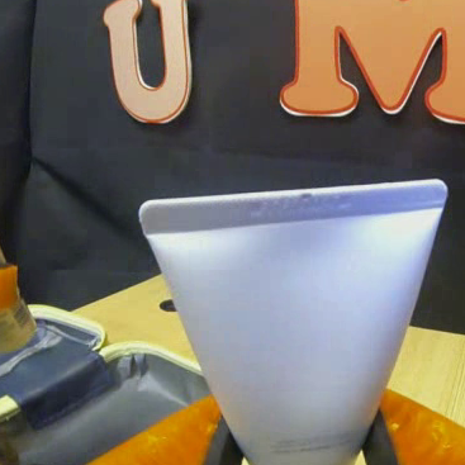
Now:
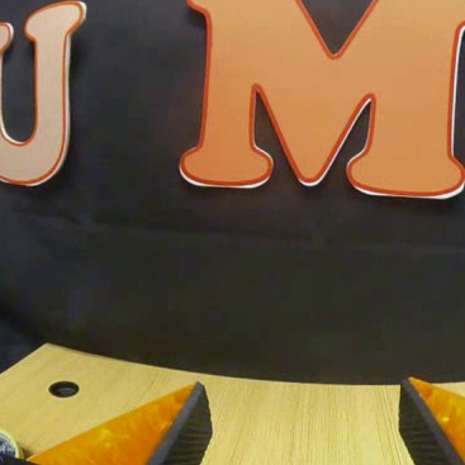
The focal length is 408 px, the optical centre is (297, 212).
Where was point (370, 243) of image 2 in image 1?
[453, 174]
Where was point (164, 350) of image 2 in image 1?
hidden
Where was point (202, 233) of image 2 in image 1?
[302, 162]
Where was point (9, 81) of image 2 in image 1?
[142, 40]
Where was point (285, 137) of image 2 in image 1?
[367, 70]
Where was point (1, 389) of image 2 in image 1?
[118, 302]
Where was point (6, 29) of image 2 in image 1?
[136, 0]
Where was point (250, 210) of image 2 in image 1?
[343, 138]
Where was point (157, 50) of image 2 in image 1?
[257, 6]
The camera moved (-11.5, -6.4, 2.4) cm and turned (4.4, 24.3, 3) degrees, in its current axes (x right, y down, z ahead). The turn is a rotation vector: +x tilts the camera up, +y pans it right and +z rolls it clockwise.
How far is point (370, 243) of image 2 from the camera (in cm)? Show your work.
Match in image 1: (453, 174)
Lens distortion: too large to triangulate
Depth by eye ≈ 50.7 cm
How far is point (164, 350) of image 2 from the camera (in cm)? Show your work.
Match in image 1: hidden, so can't triangulate
Depth by eye ≈ 59.9 cm
